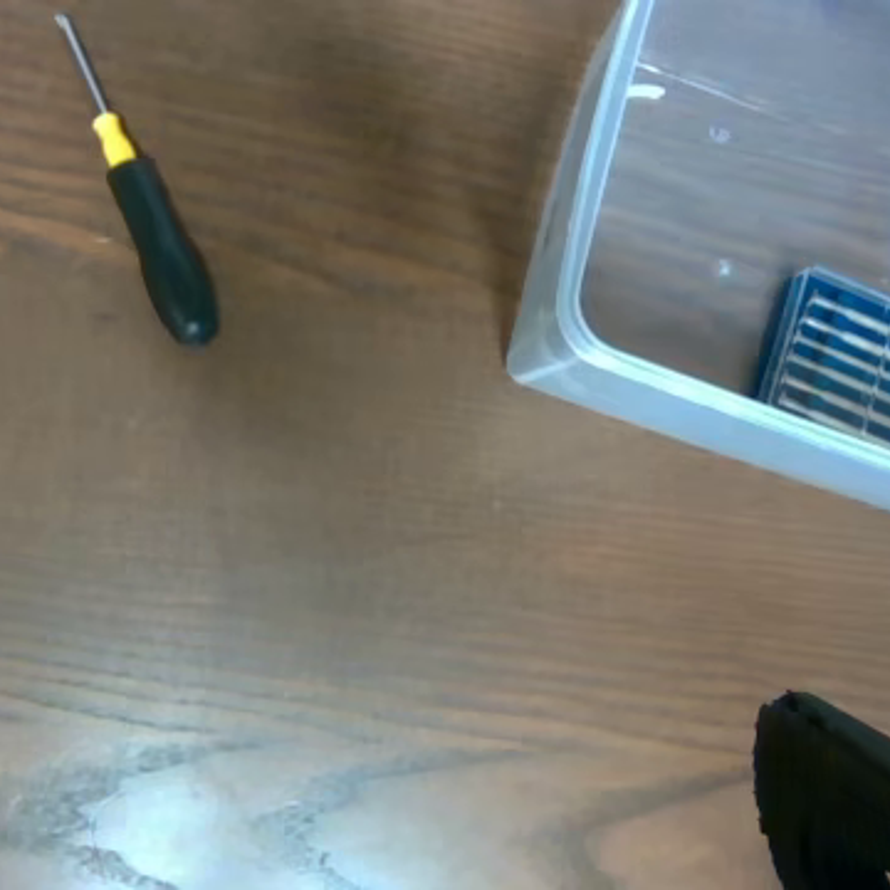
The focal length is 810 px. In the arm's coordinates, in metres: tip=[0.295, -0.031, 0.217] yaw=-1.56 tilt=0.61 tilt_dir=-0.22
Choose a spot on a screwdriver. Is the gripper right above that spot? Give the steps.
Screwdriver: at (179, 285)
Spot straight below the gripper: (278, 608)
Error right in the image: about -0.042 m
Error up in the image: about 0.124 m
Image right, in the arm's axes = (cos(yaw), sin(yaw)) = (cos(-1.56), sin(-1.56)) = (0.011, -1.000)
Image up, in the arm's axes = (-sin(yaw), cos(yaw)) = (1.000, 0.011)
Move = error right * image right + error up * image up = -0.042 * (0.011, -1.000) + 0.124 * (1.000, 0.011) = (0.124, 0.043) m
New position = tip + move = (0.295, -0.031) + (0.124, 0.043) = (0.419, 0.012) m
Distance to move = sqrt(0.124^2 + 0.043^2) = 0.131 m
Lined up (within 0.02 m)? 0.131 >= 0.02, so no
